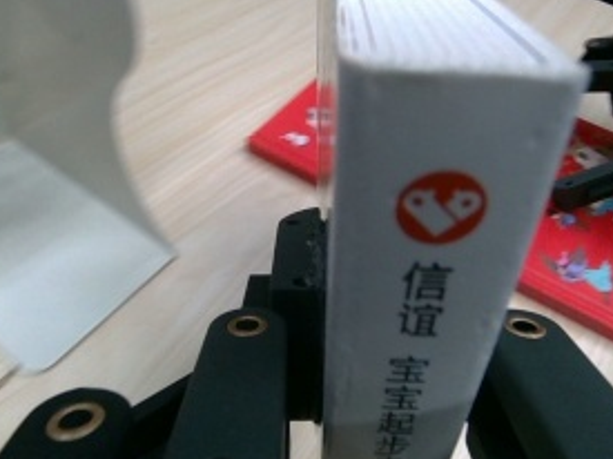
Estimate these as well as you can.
<question>How far is pixel (7, 141) from where the picture was taken, in centimetres?</question>
<answer>29</answer>
<question>What's the distance to pixel (342, 404) from the camera position, in centimetres?</question>
<answer>6</answer>
<question>How far is pixel (591, 125) from me, looking through this camera, in centimetres?</question>
<answer>35</answer>
